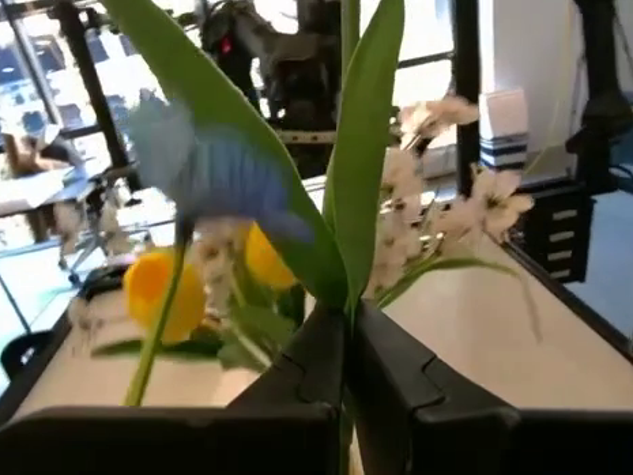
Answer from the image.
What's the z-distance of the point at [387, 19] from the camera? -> 10.5 cm
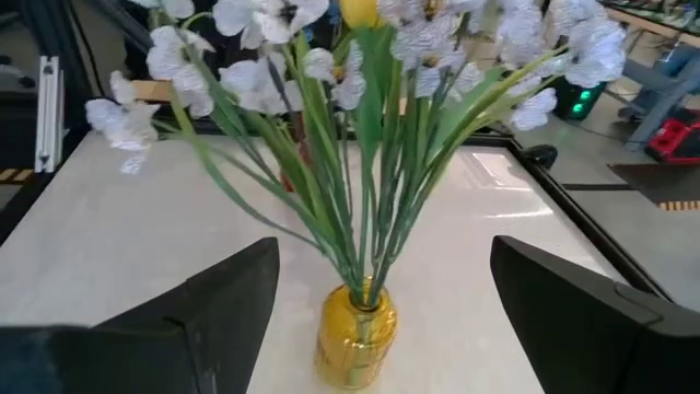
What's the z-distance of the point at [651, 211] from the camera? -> 227.0 cm
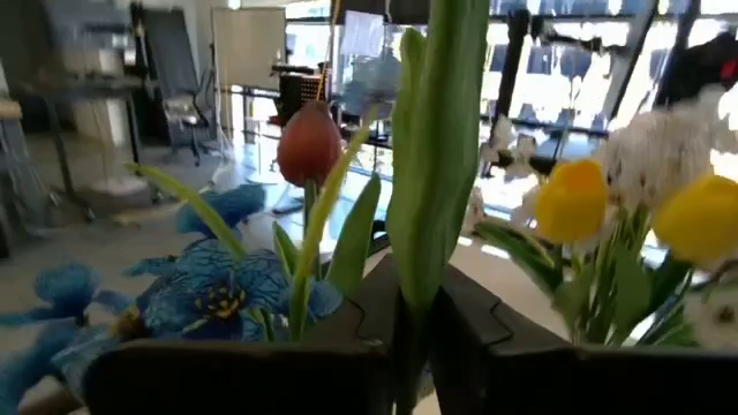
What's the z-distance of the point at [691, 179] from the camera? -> 16.9 cm
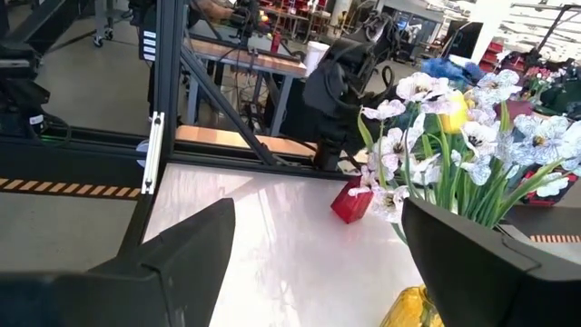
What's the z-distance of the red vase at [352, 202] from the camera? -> 56.7 cm
